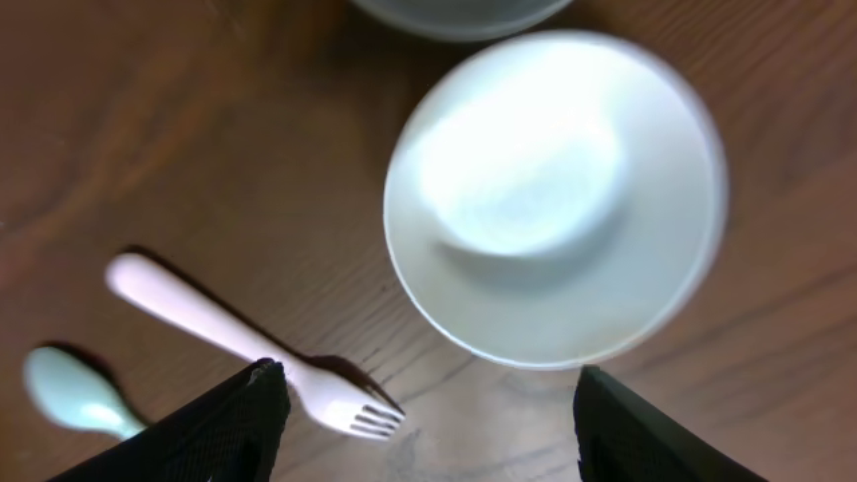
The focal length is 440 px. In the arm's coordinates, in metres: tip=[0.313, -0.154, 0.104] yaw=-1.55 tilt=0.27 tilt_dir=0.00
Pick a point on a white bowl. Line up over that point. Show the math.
White bowl: at (556, 194)
Where the gripper would land: (424, 303)
Offset right in the picture ~ 0.060 m
Offset up in the picture ~ 0.039 m
Picture right, in the arm's axes = (cos(yaw), sin(yaw)) = (cos(-1.55), sin(-1.55)) = (0.021, -1.000)
Picture up, in the arm's axes = (-sin(yaw), cos(yaw)) = (1.000, 0.021)
Move = offset right * picture right + offset up * picture up = 0.060 * (0.021, -1.000) + 0.039 * (1.000, 0.021) = (0.040, -0.059) m
New position = tip + move = (0.313, -0.154) + (0.040, -0.059) = (0.353, -0.213) m
Distance to move = sqrt(0.040**2 + (-0.059)**2) = 0.071 m
Lined up before the move (within 0.02 m)? 0.071 >= 0.02, so no
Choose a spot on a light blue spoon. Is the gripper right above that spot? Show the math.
Light blue spoon: at (67, 392)
Where the gripper would land: (424, 303)
Offset right in the picture ~ -0.178 m
Offset up in the picture ~ -0.061 m
Picture right, in the arm's axes = (cos(yaw), sin(yaw)) = (cos(-1.55), sin(-1.55)) = (0.021, -1.000)
Picture up, in the arm's axes = (-sin(yaw), cos(yaw)) = (1.000, 0.021)
Move = offset right * picture right + offset up * picture up = -0.178 * (0.021, -1.000) + (-0.061) * (1.000, 0.021) = (-0.065, 0.177) m
New position = tip + move = (0.313, -0.154) + (-0.065, 0.177) = (0.248, 0.023) m
Distance to move = sqrt((-0.065)**2 + 0.177**2) = 0.189 m
Lined up (within 0.02 m)? 0.189 >= 0.02, so no
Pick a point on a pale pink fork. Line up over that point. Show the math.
Pale pink fork: at (229, 340)
Where the gripper would land: (424, 303)
Offset right in the picture ~ -0.095 m
Offset up in the picture ~ -0.033 m
Picture right, in the arm's axes = (cos(yaw), sin(yaw)) = (cos(-1.55), sin(-1.55)) = (0.021, -1.000)
Picture up, in the arm's axes = (-sin(yaw), cos(yaw)) = (1.000, 0.021)
Move = offset right * picture right + offset up * picture up = -0.095 * (0.021, -1.000) + (-0.033) * (1.000, 0.021) = (-0.035, 0.094) m
New position = tip + move = (0.313, -0.154) + (-0.035, 0.094) = (0.278, -0.060) m
Distance to move = sqrt((-0.035)**2 + 0.094**2) = 0.100 m
Lined up before the move (within 0.02 m)? 0.100 >= 0.02, so no
